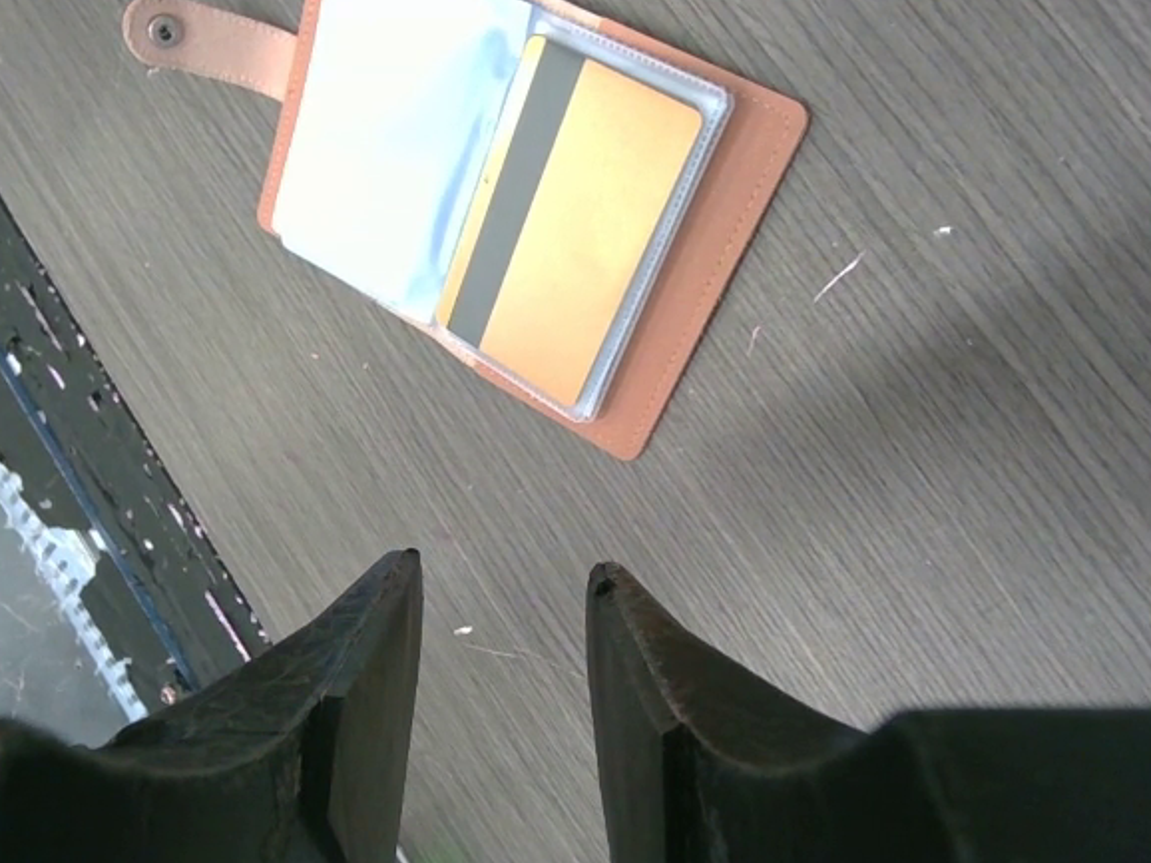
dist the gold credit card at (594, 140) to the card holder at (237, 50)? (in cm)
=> 13.5 cm or so.
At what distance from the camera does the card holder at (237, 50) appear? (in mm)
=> Roughly 278 mm.
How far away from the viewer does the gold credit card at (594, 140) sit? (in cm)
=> It's 22.1 cm away.
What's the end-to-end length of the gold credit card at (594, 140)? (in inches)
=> Somewhere around 3.3 in.
